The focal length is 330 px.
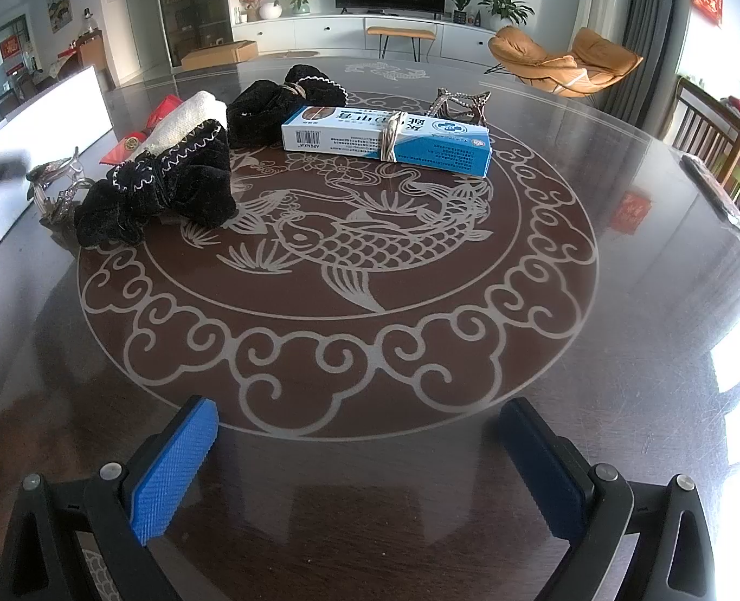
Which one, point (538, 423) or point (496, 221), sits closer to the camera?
point (538, 423)

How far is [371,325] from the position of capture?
139mm

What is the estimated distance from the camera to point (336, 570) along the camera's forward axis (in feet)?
0.268

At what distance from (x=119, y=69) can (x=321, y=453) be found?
4598 millimetres

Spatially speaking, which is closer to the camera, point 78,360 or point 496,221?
point 78,360

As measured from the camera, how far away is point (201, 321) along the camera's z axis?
136 mm

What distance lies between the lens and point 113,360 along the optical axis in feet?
0.397

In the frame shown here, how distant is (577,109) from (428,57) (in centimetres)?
234.2

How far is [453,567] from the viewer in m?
0.082

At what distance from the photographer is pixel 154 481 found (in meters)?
0.061

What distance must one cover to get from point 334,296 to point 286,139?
0.456ft

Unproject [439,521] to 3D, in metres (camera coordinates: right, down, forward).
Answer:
(0.024, 0.074, 0.093)

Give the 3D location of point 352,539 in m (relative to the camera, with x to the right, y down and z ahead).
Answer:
(-0.005, 0.078, 0.089)

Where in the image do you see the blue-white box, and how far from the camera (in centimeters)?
[439,150], 20.0 centimeters

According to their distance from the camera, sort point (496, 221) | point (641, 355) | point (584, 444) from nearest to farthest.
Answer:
point (584, 444) → point (641, 355) → point (496, 221)

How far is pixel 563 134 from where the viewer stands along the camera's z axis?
287mm

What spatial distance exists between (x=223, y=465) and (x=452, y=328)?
0.351 ft

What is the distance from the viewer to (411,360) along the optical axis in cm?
13.0
